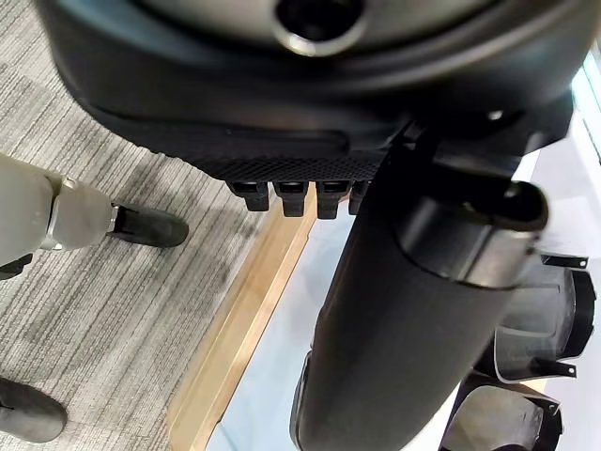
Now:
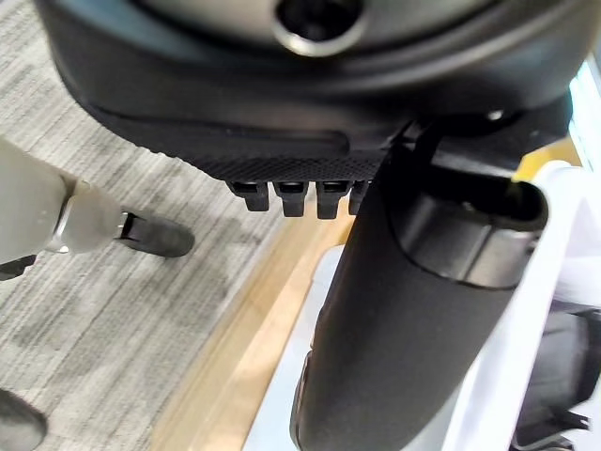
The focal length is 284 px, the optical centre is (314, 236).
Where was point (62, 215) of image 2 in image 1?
[52, 214]
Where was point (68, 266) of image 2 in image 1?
[67, 262]
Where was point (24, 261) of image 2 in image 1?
[23, 260]
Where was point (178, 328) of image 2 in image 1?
[182, 315]
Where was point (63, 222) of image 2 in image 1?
[53, 221]
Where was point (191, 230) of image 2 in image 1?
[183, 219]
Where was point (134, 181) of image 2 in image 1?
[123, 174]
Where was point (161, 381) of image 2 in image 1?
[171, 364]
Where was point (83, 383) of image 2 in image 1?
[96, 372]
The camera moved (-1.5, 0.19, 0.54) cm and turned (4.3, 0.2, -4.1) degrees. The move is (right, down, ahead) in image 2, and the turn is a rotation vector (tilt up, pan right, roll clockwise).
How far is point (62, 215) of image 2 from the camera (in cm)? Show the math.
Match in image 1: (52, 214)
Lens distortion: small
Without the rotation = (52, 214) rotated by (-4.3, -0.2, 4.1) degrees = (53, 217)
Shift in x = 53 - 62 = -9 px, too small to triangulate
Estimated depth: about 22.6 cm
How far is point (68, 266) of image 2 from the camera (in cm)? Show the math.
Match in image 1: (67, 262)
Lens distortion: small
Without the rotation = (67, 262) rotated by (-4.3, -0.2, 4.1) degrees = (61, 266)
Shift in x = 61 - 68 = -7 px, too small to triangulate
Estimated depth: about 44.9 cm
